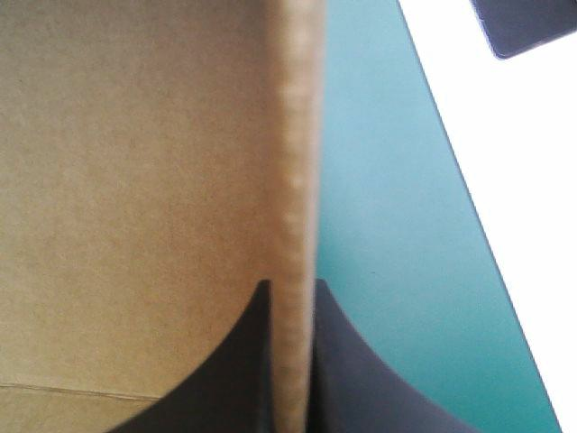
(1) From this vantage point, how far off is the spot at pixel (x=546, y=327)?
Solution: Around 292 mm.
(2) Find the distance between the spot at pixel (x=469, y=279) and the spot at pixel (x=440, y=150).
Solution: Around 88 mm.
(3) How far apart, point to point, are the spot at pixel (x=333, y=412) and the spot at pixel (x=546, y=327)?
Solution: Around 286 mm.
